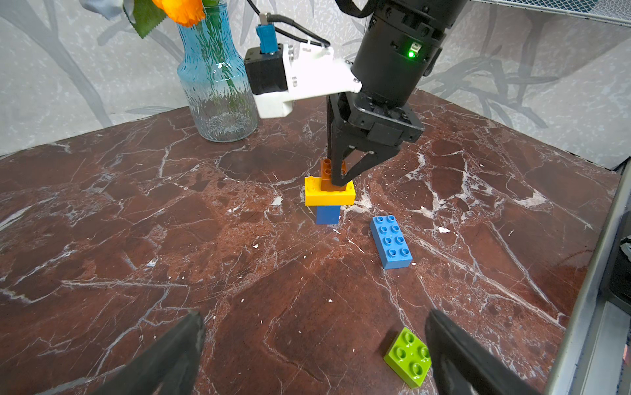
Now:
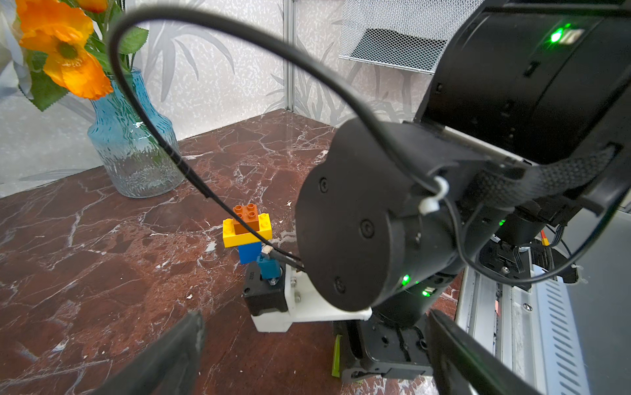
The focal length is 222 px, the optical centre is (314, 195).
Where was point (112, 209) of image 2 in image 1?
[193, 148]
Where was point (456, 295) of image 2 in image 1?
[564, 321]
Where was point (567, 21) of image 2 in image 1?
moved
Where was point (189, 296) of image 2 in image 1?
[256, 246]
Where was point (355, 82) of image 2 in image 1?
[456, 31]
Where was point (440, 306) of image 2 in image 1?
[538, 329]
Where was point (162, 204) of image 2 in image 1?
[235, 151]
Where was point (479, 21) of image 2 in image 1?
moved
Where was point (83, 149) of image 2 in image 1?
[172, 89]
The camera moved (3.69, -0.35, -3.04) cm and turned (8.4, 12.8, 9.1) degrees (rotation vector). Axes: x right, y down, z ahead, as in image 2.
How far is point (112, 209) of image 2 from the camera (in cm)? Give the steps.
Match in image 1: (193, 148)
Lens distortion: small
Without the rotation = (193, 148) rotated by (-8.4, -12.8, -9.1) degrees = (117, 203)
Parallax in y = 203 - 209 = -6 px, too small to triangulate
Estimated depth: about 39.3 cm
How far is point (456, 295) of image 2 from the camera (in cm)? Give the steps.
Match in image 1: (564, 321)
Lens distortion: small, but non-square pixels can throw off triangulation
Estimated depth: about 31.5 cm
